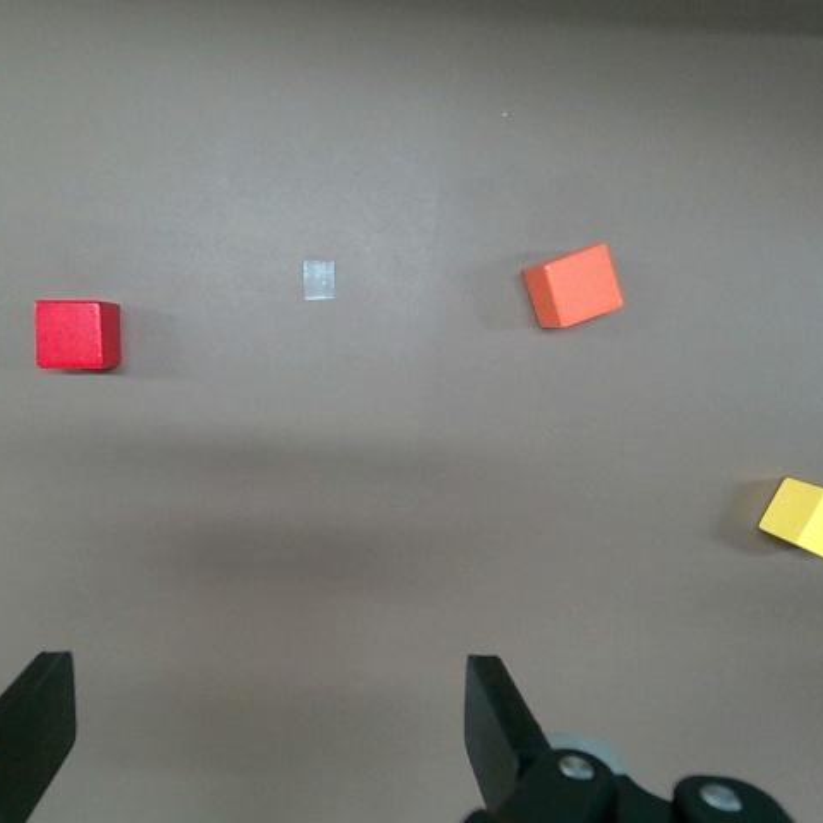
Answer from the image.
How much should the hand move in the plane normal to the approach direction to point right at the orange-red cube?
20.0 centimetres to the right and 13.3 centimetres up

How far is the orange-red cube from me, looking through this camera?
About 48.6 centimetres

